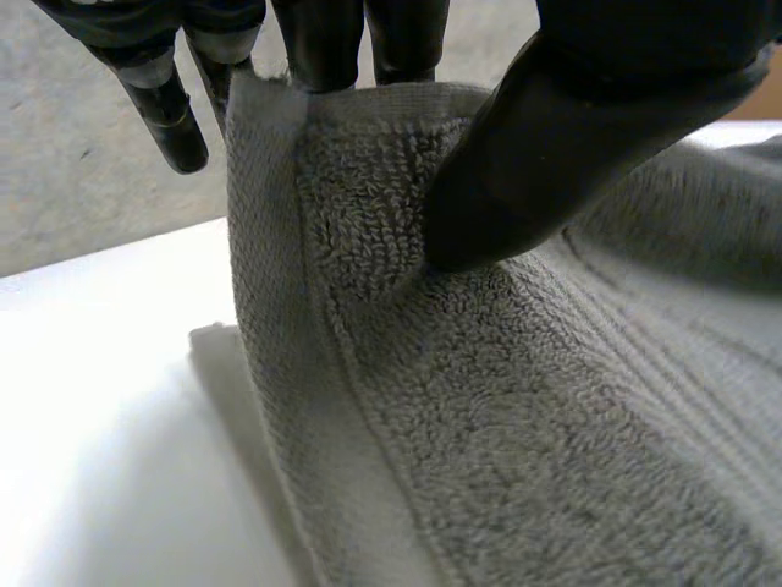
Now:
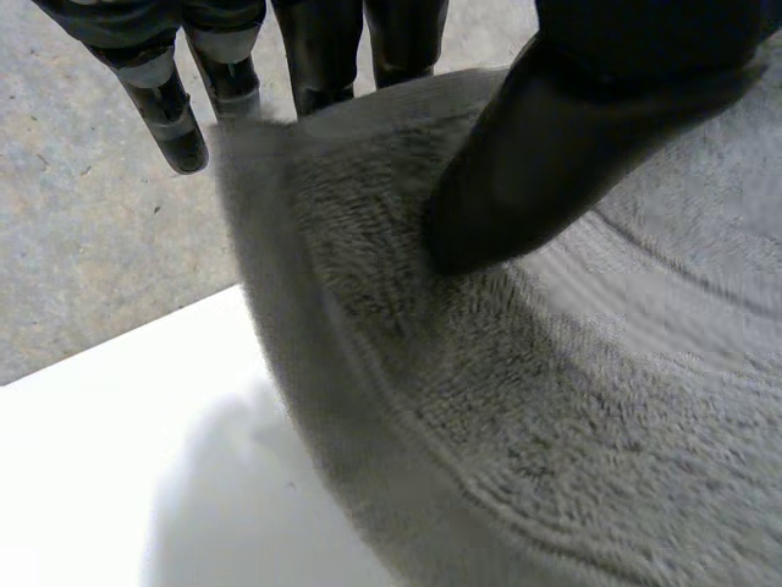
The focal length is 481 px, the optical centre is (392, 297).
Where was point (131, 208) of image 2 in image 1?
[59, 150]
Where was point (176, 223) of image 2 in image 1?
[103, 170]
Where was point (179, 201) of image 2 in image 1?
[108, 150]
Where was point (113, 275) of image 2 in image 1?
[34, 211]
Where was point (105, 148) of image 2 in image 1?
[37, 88]
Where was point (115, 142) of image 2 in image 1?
[48, 84]
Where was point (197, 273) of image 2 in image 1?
[119, 220]
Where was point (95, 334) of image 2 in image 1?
[11, 264]
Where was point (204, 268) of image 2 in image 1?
[127, 216]
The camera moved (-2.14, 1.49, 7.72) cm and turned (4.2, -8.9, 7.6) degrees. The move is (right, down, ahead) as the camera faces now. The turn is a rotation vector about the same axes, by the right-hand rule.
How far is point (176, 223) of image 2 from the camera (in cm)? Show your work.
In image 1: (103, 170)
Lens distortion: small
With the camera's turn undone = (103, 170) rotated by (-4.2, 8.9, -7.6) degrees = (189, 246)
Shift in y = 246 - 223 = 23 px
Pixels from centre = 246 - 297 = -51 px
Depth = (focal length * move down - pixels from centre * move ahead) / shift = (481 * 1.49 - (-51) * 7.72) / 23 = (716.69 - (-393.72)) / 23 = 1110.41 / 23 = 48.3 cm
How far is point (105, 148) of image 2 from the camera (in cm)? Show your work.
In image 1: (37, 88)
Lens distortion: small
With the camera's turn undone = (37, 88) rotated by (-4.2, 8.9, -7.6) degrees = (129, 184)
Shift in y = 184 - 148 = 36 px
Pixels from centre = 184 - 297 = -113 px
Depth = (focal length * move down - pixels from centre * move ahead) / shift = (481 * 1.49 - (-113) * 7.72) / 36 = (716.69 - (-872.36)) / 36 = 1589.05 / 36 = 44.1 cm
